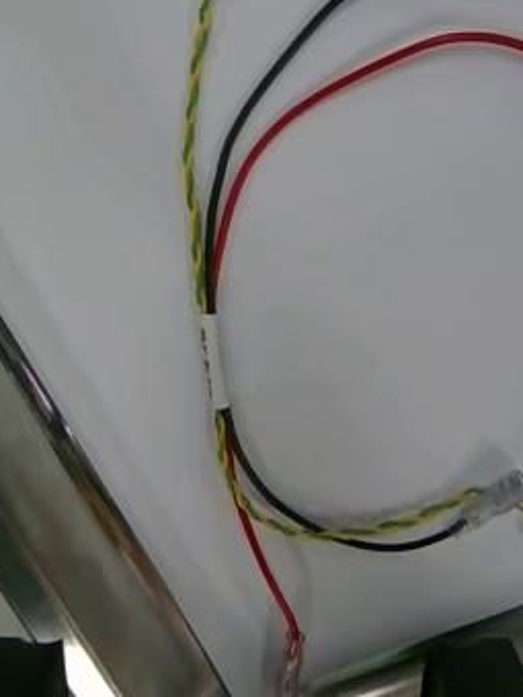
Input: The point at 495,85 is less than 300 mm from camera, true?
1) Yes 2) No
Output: 1
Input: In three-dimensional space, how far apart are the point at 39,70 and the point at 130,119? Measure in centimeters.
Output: 2.2 cm
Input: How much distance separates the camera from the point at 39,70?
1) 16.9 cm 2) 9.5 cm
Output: 1
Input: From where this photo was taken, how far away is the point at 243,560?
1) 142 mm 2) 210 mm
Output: 2
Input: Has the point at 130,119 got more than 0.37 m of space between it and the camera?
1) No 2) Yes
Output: 1
